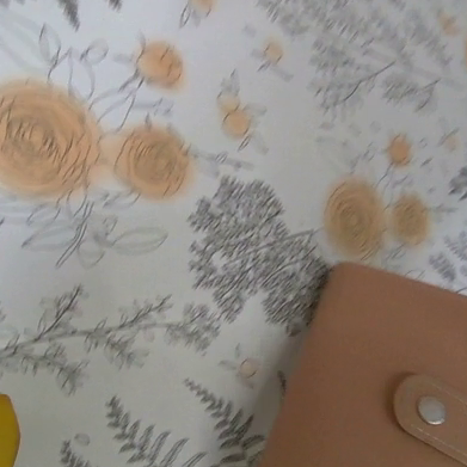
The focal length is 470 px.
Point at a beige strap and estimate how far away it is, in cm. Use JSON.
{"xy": [431, 411], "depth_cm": 16.4}
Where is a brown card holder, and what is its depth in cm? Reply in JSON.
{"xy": [403, 355], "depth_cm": 17.9}
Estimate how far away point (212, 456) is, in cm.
17.9
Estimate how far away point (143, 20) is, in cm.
18.1
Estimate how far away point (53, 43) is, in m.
0.162
